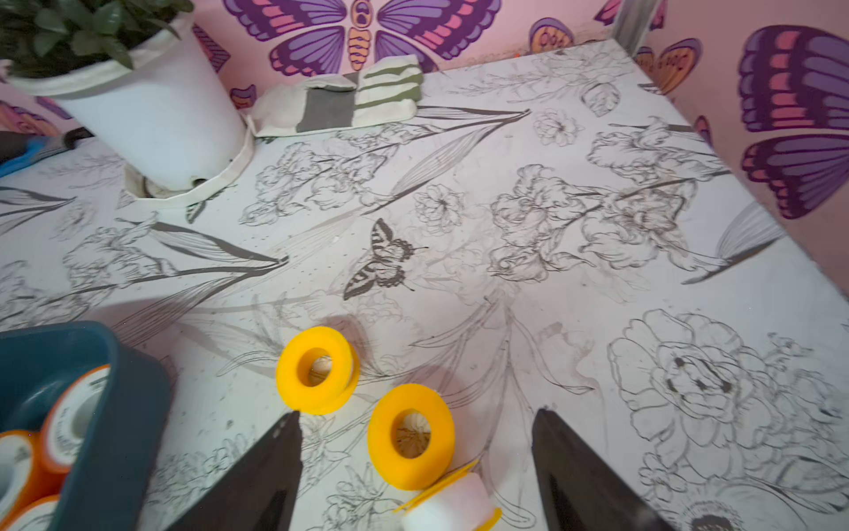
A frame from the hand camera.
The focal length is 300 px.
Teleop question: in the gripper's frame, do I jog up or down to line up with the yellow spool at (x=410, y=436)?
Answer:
Down.
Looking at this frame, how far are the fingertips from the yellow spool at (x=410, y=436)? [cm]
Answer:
14.1 centimeters.
